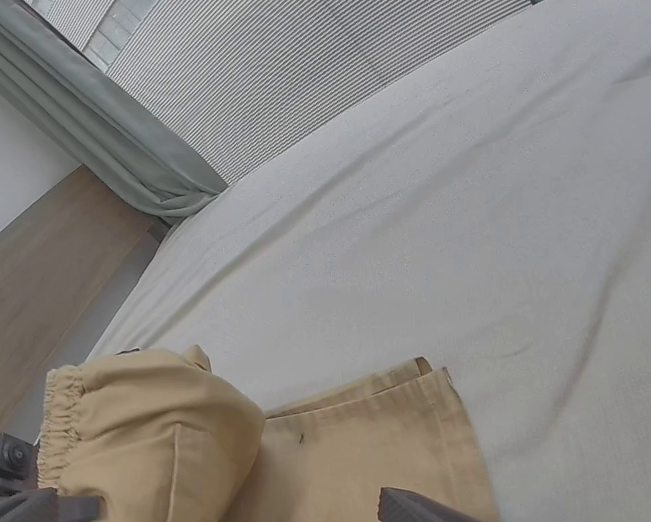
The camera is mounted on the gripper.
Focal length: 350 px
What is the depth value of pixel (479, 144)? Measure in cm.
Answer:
47.0 cm
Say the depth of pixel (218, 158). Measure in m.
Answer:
1.322 m
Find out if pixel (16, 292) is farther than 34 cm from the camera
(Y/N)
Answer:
Y
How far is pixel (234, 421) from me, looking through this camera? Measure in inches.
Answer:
7.3 in
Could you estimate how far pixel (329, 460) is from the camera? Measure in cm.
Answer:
24.5 cm
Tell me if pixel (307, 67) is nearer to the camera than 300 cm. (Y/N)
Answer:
Y
